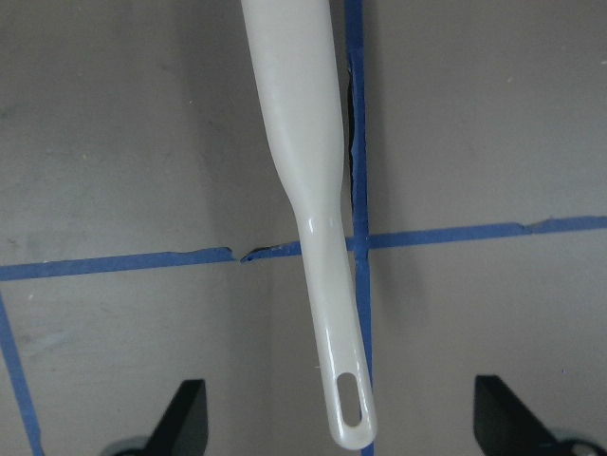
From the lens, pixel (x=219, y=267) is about 28 cm away.
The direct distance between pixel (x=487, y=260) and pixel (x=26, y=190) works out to 30 cm.
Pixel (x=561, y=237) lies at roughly 29 cm from the camera.
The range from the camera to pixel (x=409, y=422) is 33 cm.
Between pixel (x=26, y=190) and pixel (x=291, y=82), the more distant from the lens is pixel (x=26, y=190).
